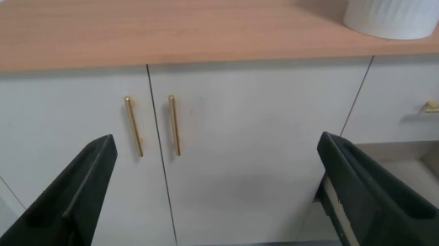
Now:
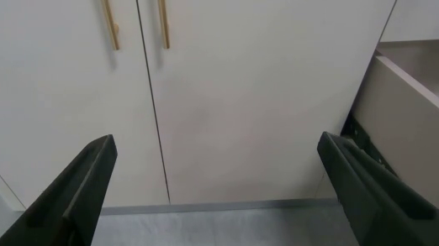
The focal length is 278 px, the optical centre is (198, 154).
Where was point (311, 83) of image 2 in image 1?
[288, 167]
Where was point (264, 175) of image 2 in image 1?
[254, 225]
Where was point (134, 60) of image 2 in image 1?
[153, 158]
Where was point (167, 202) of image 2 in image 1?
[174, 244]
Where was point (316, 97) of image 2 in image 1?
[293, 176]
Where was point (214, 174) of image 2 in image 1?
[214, 224]
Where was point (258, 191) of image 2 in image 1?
[250, 235]
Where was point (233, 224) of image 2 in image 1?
out of view
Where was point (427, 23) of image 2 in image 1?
[372, 132]
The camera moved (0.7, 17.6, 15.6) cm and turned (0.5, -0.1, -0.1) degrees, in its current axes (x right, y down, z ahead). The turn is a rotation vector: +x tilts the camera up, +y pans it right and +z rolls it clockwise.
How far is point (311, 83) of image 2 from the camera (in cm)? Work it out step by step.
Same point in image 1: (288, 167)
Lens distortion: small
With the camera's turn undone = (288, 167) rotated by (-0.5, 0.1, 0.1) degrees = (289, 170)
Shift in y = 170 - 83 = 87 px
Pixels from centre = 170 - 154 = 16 px
Depth = (focal length × move down - pixels from centre × move ahead) / shift = (278 × 17.6 - 16 × 15.6) / 87 = (4892.8 - 249.6) / 87 = 4643.2 / 87 = 53.4 cm
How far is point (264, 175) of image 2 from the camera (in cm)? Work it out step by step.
Same point in image 1: (254, 225)
Lens distortion: small
With the camera's turn undone = (254, 225) rotated by (-0.5, 0.1, 0.1) degrees = (255, 228)
Shift in y = 228 - 175 = 53 px
Pixels from centre = 228 - 154 = 74 px
Depth = (focal length × move down - pixels from centre × move ahead) / shift = (278 × 17.6 - 74 × 15.6) / 53 = (4892.8 - 1154.4) / 53 = 3738.4 / 53 = 70.5 cm
